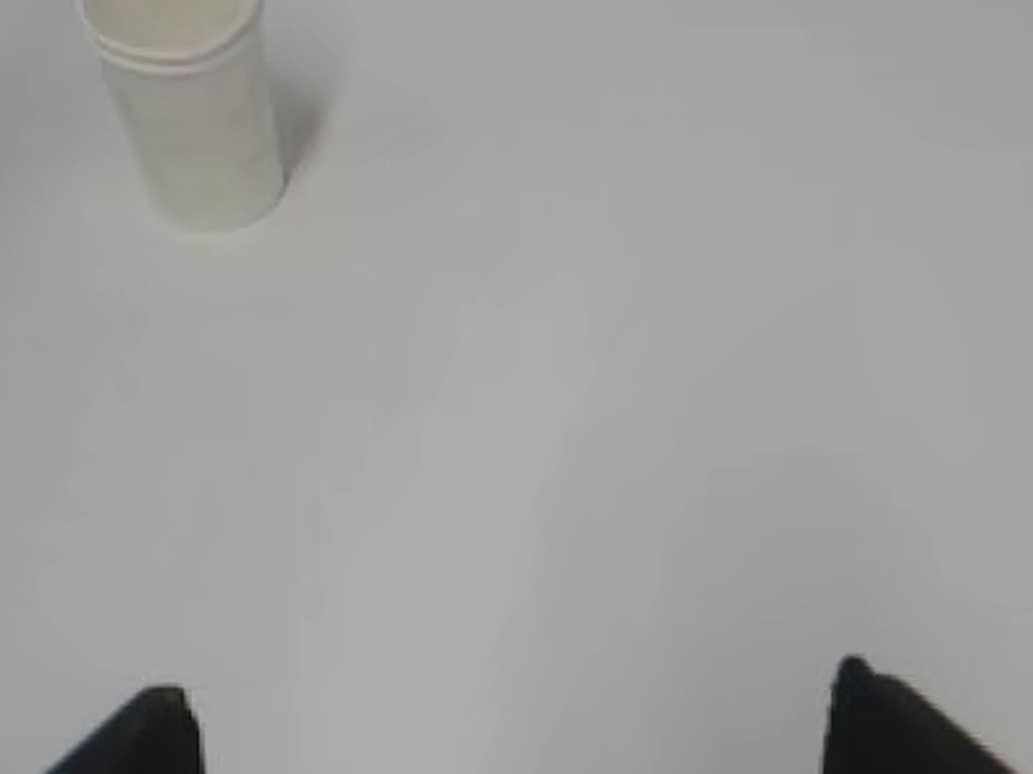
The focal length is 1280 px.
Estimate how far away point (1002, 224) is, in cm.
53.9
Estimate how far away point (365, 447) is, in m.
0.46
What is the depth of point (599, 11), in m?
0.63
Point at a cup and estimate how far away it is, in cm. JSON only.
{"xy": [184, 90], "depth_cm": 47.0}
